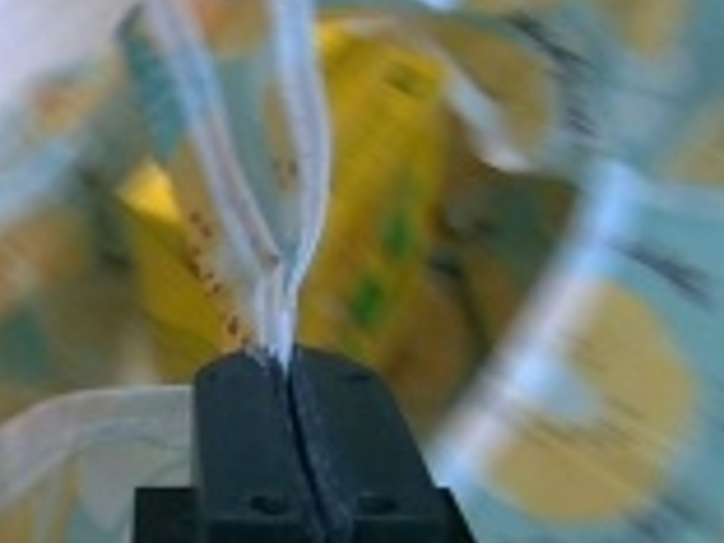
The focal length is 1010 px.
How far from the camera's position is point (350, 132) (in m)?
0.209

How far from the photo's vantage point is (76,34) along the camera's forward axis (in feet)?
1.257

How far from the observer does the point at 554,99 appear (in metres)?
0.253

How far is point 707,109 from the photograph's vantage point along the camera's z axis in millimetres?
263

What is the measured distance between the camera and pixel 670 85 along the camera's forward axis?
263 millimetres

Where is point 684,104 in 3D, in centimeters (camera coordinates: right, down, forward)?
(7.5, -3.9, 26.2)

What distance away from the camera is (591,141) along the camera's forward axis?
25.1 centimetres

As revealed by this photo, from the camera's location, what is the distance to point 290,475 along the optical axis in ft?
0.279

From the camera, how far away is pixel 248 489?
8.2 cm

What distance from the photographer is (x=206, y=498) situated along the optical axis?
8.0 cm

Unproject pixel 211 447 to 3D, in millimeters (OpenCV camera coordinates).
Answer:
(-14, 16, 88)
